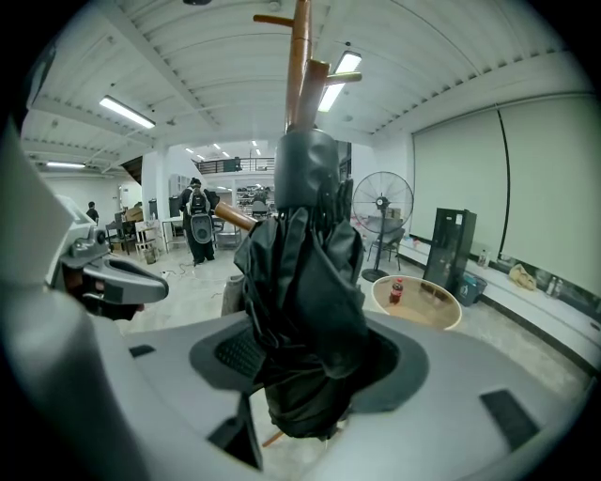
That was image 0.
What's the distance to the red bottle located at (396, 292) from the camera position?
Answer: 2.3 feet.
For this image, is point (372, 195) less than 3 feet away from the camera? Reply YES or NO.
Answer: NO.
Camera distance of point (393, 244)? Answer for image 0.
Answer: 6.8 feet.
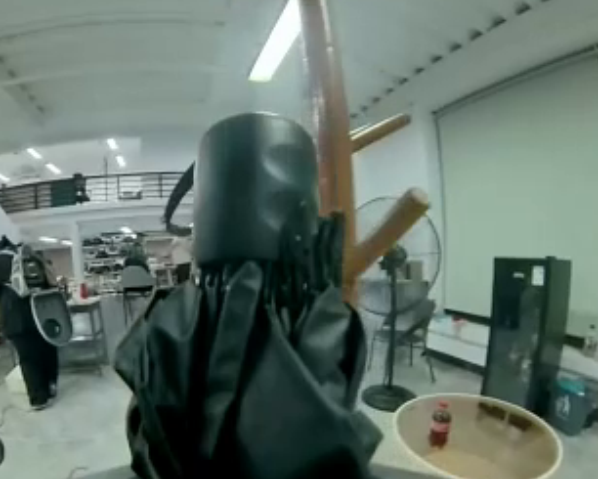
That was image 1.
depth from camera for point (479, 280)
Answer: 9.1 feet.
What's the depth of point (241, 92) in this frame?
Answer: 10.7 feet.
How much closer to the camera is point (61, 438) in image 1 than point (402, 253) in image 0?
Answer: 4.6 feet.
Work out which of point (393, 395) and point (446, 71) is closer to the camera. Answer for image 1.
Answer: Point (393, 395).
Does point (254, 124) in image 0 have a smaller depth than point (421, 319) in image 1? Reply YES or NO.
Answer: NO.
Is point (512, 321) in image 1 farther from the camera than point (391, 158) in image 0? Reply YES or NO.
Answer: NO.
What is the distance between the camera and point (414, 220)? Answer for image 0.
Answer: 8.3 feet.
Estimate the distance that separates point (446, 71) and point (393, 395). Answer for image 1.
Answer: 9.9 feet.
